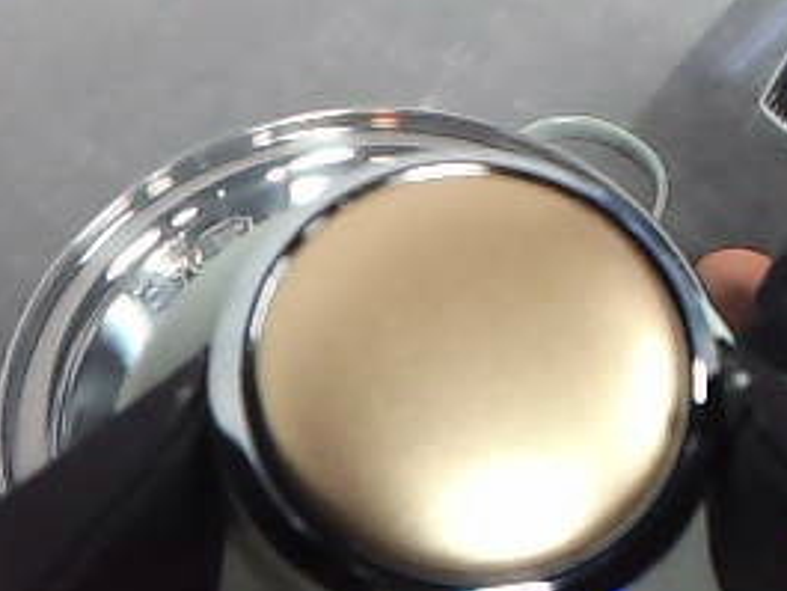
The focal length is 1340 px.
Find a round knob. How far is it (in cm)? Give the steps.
Position in the image: (473, 357)
Edge pixels: (283, 470), (666, 279)
Apparent span = √((666 - 283)² + (470 - 279)²) = 428 px
Physical span ≈ 3.6 cm
Depth = focal length × physical span / apparent span = 1340 × 3.6 / 428 = 11.3 cm
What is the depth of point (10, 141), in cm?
66.9
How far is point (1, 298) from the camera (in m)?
0.60
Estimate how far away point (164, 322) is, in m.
0.17
